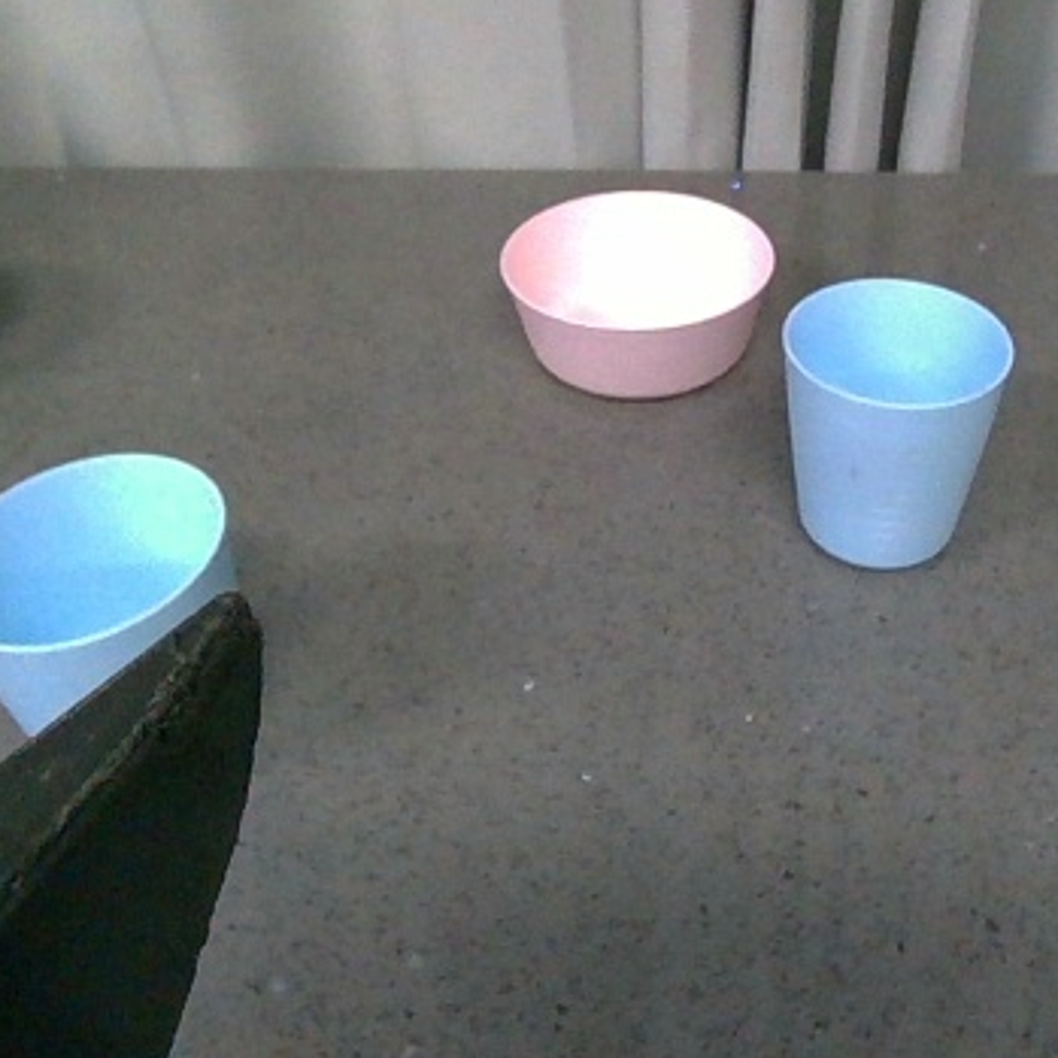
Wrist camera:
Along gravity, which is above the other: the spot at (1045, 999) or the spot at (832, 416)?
the spot at (832, 416)
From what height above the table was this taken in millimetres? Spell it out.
three hundred one millimetres
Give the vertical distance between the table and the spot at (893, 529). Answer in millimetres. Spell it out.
twenty-one millimetres
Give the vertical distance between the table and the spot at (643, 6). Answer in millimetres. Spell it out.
one hundred seven millimetres
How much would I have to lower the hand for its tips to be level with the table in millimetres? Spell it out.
two hundred twenty-eight millimetres
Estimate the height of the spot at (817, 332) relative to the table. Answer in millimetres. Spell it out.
seventy-one millimetres
